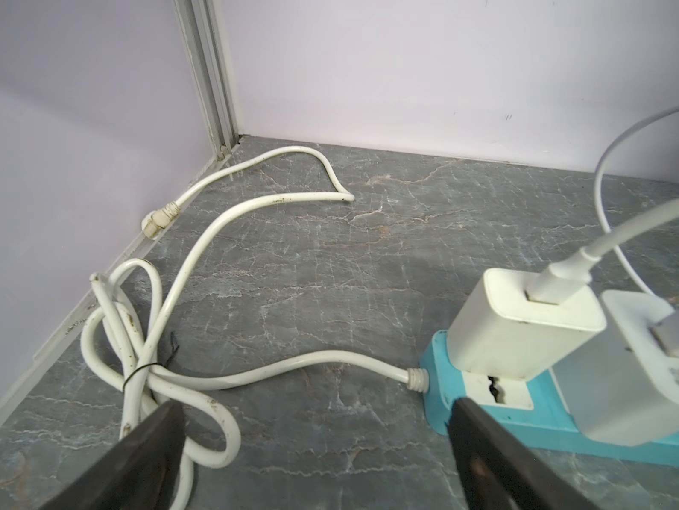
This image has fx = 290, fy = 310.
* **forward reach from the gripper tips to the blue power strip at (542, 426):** 1.3 in.
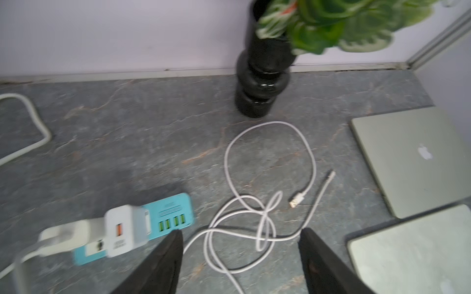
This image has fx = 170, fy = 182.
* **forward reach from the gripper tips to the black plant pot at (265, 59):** 8.2 in.
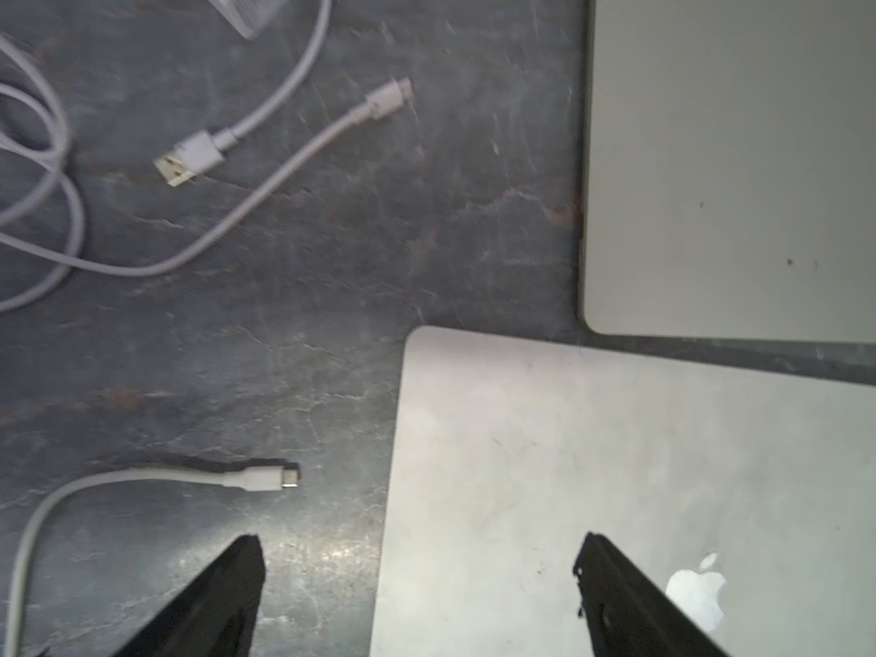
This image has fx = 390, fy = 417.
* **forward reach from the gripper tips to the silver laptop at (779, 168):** 5.4 in.
